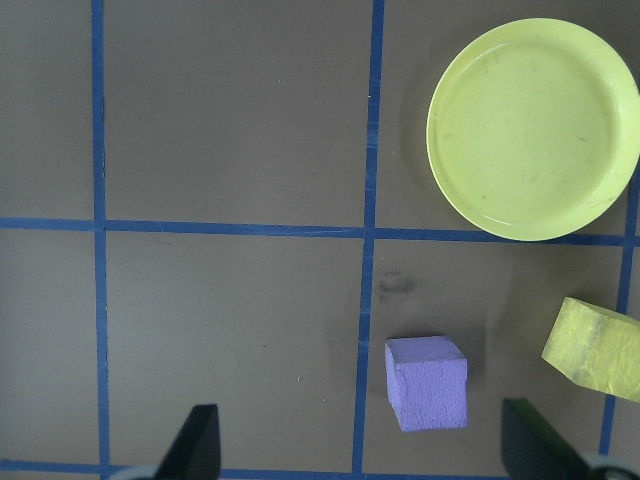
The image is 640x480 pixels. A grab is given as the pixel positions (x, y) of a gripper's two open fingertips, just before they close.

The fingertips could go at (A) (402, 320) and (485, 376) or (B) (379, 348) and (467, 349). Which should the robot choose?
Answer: B

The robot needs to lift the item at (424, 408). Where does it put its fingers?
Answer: [[382, 350], [469, 401]]

